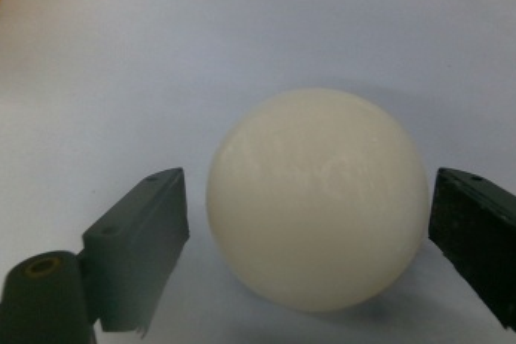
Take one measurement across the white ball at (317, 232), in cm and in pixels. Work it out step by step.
True span ≈ 6.6 cm
Edges: (317, 90), (317, 310)
Span in the image = 310 − 90 = 220 px
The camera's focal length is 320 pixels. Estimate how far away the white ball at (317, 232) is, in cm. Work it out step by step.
Depth = focal length × true span ÷ span in the image = 320 × 6.6 ÷ 220 = 9.6 cm
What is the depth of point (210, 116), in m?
0.136
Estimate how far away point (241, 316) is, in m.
0.120
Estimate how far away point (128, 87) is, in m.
0.141
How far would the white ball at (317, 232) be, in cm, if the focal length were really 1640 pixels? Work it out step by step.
Depth = focal length × true span ÷ span in the image = 1640 × 6.6 ÷ 220 = 49.2 cm
